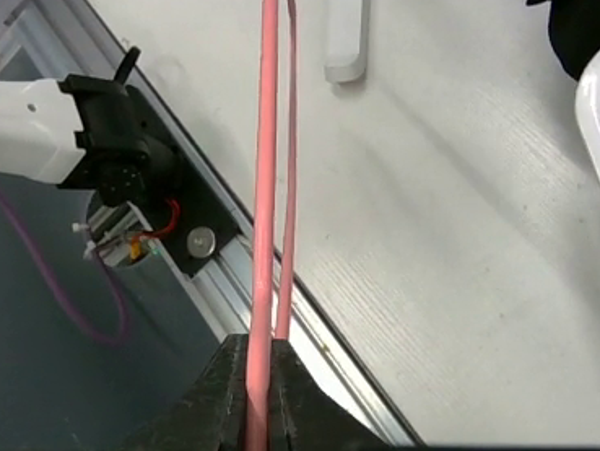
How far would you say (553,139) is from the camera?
0.492 meters

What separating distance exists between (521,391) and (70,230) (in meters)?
0.454

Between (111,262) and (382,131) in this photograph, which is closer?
(382,131)

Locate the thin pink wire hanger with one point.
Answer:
[269, 114]

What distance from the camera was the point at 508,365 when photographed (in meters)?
0.480

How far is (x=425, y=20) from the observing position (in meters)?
0.544

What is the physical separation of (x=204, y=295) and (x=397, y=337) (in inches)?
7.14

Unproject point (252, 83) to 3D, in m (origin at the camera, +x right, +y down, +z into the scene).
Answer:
(-0.044, -0.130, 0.596)

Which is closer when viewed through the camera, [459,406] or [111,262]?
[459,406]

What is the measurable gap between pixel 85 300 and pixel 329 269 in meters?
0.260

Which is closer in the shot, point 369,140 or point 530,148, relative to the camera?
point 530,148

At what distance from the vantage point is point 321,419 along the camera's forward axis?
0.091 meters

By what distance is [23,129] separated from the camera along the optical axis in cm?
42.7

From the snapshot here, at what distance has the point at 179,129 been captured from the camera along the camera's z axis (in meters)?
0.616

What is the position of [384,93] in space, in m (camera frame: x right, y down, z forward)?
(0.070, -0.109, 0.548)

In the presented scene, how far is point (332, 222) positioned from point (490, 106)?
6.06 inches

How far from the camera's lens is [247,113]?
0.594m

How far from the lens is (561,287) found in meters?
0.475
